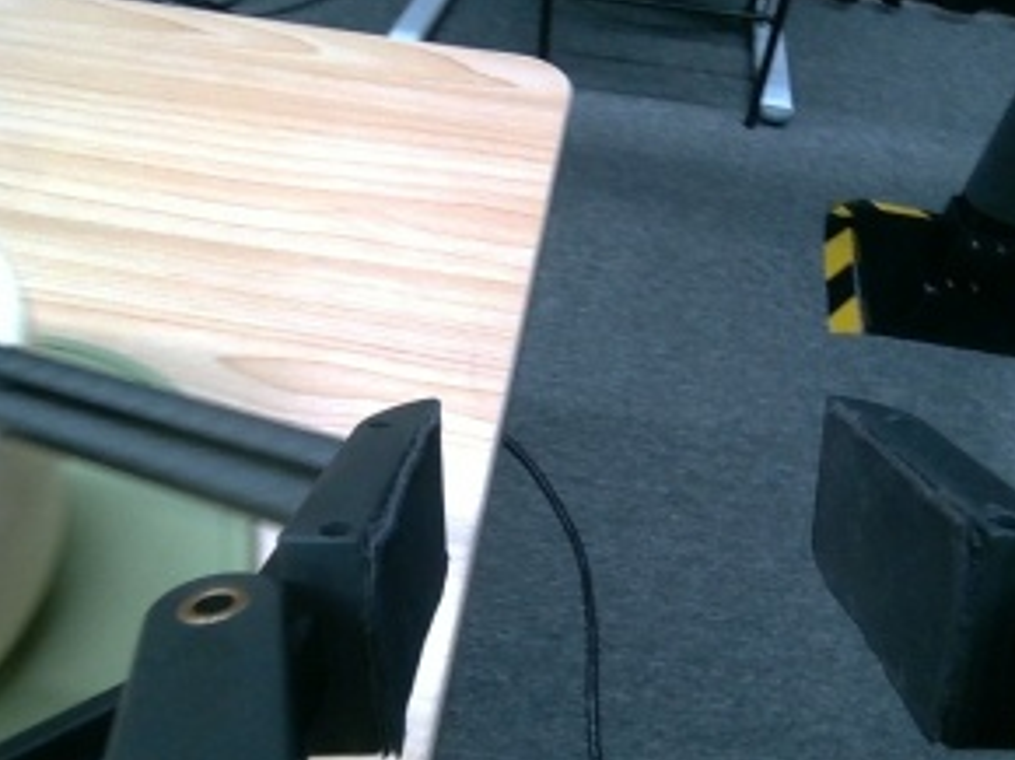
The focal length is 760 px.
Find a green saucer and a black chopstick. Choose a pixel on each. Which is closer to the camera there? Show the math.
Green saucer: at (152, 537), depth ≈ 17.4 cm
Black chopstick: at (239, 460), depth ≈ 10.6 cm
Depths: 10.6 < 17.4
Closer to the camera: black chopstick
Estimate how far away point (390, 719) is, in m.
0.072
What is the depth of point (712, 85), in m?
1.606
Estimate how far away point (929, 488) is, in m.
0.075
